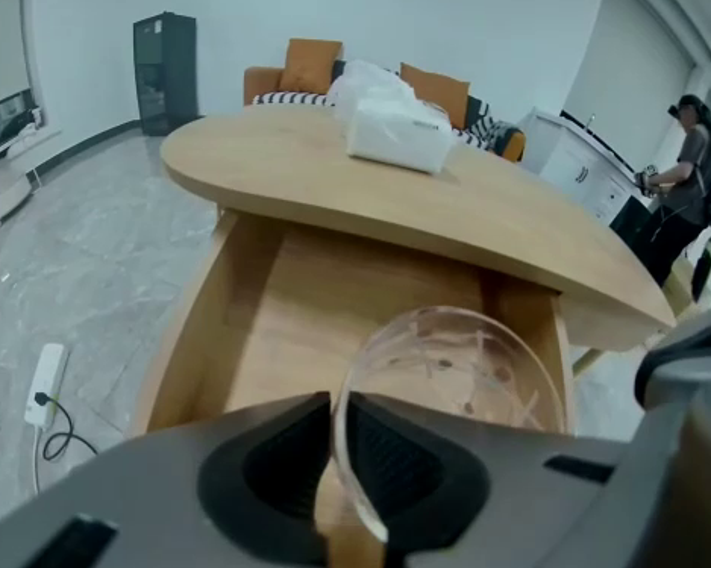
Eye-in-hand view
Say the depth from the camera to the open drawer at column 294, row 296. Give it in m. 0.22 m.
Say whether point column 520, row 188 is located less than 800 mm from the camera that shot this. Yes.
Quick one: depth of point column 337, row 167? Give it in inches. 7 in.
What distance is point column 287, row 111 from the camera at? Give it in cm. 35 cm.
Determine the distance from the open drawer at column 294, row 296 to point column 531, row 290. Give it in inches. 10 in.
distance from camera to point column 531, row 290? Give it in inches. 9 in.
